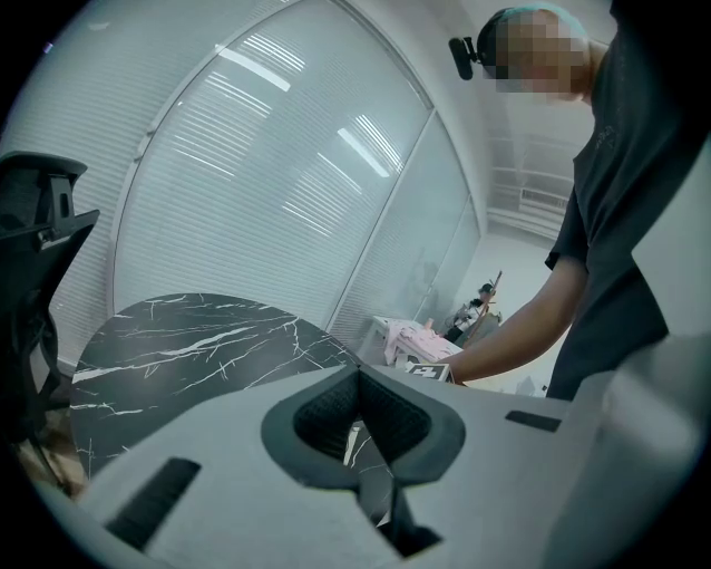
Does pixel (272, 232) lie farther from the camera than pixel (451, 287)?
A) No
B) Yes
A
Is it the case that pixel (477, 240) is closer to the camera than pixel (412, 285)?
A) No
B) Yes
A
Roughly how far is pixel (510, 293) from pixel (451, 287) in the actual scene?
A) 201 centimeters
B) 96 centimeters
B
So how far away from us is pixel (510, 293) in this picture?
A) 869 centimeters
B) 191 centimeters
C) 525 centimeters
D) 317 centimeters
B
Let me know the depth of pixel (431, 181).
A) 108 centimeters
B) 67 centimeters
A
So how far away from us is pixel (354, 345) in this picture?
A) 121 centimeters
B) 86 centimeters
A
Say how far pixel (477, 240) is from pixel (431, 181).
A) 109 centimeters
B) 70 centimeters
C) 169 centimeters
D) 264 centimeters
C
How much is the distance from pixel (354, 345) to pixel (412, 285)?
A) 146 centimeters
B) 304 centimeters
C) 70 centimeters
C
